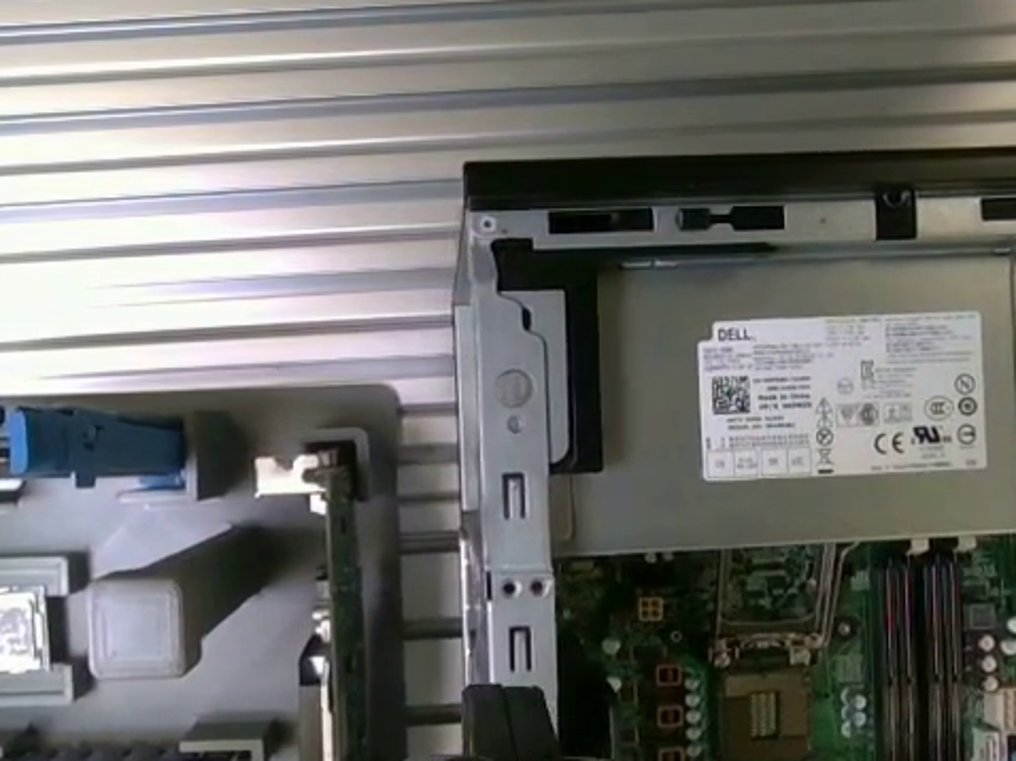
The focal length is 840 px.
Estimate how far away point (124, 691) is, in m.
0.37
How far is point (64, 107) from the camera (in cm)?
37.6
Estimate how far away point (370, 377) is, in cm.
37.8
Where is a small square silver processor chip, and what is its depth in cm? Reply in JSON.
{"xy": [3, 619], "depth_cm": 36.0}
